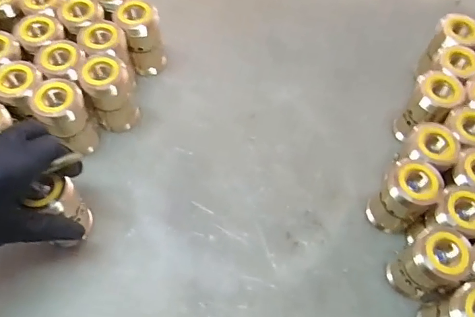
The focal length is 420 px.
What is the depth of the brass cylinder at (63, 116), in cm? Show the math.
Endpoints: (37, 86), (98, 145)
True size ≈ 7.8 cm
Apparent size = √((98 - 37)² + (145 - 86)²) = 85 px
Distance = focal length × true size / apparent size = 420 × 7.8 / 85 = 38.5 cm
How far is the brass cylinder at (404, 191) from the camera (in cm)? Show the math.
Endpoints: (428, 163), (384, 231)
True size ≈ 7.0 cm
Apparent size = √((428 - 384)² + (231 - 163)²) = 81 px
Distance = focal length × true size / apparent size = 420 × 7.0 / 81 = 36.3 cm
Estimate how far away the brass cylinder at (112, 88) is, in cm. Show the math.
Endpoints: (92, 55), (131, 128)
True size ≈ 8.0 cm
Apparent size = √((131 - 92)² + (128 - 55)²) = 83 px
Distance = focal length × true size / apparent size = 420 × 8.0 / 83 = 40.5 cm
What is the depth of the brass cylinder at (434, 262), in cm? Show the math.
Endpoints: (403, 295), (463, 235)
True size ≈ 6.7 cm
Apparent size = √((463 - 403)² + (295 - 235)²) = 85 px
Distance = focal length × true size / apparent size = 420 × 6.7 / 85 = 33.1 cm
